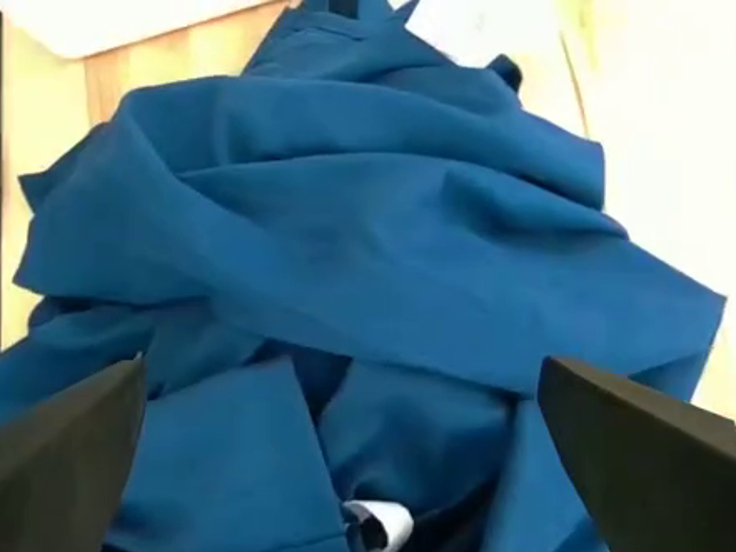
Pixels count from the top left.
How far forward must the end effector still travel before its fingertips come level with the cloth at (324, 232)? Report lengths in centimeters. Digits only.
9.3
